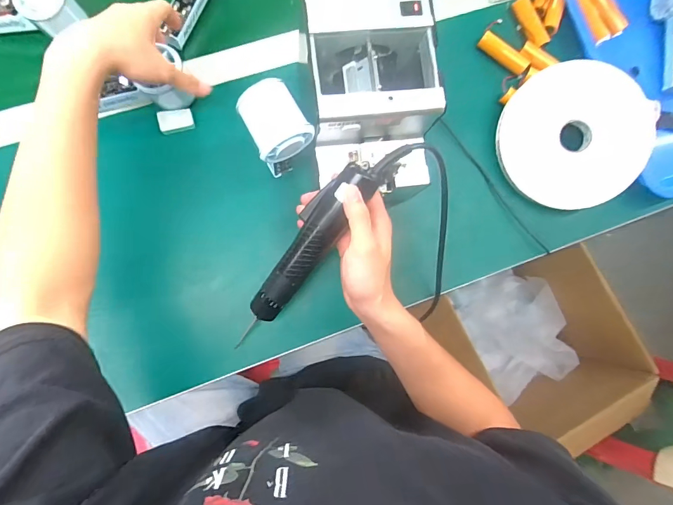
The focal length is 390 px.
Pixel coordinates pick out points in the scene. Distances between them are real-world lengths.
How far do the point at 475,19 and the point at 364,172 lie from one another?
1.136 feet

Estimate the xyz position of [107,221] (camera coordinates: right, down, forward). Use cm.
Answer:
(-29.8, -4.1, 50.1)

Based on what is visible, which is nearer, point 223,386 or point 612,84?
point 612,84

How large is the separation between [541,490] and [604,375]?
3.330 feet

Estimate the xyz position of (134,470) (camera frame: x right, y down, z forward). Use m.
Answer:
(-0.146, 0.157, 0.279)

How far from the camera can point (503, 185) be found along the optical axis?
20.62 inches

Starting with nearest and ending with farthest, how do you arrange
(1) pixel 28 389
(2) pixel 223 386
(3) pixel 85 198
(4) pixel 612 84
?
(1) pixel 28 389
(3) pixel 85 198
(4) pixel 612 84
(2) pixel 223 386

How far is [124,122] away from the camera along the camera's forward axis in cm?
47.9

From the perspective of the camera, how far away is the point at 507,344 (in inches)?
46.32

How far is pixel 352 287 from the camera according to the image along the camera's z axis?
0.37m

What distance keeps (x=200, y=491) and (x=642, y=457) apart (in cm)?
117.9

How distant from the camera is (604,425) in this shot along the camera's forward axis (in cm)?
117.0

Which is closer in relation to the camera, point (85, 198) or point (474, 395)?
point (85, 198)

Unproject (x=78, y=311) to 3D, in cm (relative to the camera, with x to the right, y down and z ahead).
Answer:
(-22.4, 5.1, 33.5)

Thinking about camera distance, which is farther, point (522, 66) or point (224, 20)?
point (224, 20)

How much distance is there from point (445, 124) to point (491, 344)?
2.761 feet

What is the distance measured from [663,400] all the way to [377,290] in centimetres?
114.5

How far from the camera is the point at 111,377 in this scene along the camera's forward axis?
50.7 centimetres

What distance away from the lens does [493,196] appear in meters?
0.53

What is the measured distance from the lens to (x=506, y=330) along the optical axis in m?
1.18

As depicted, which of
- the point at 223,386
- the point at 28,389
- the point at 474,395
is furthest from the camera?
the point at 223,386

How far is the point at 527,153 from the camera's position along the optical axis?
51.5cm

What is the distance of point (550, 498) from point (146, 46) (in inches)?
20.04
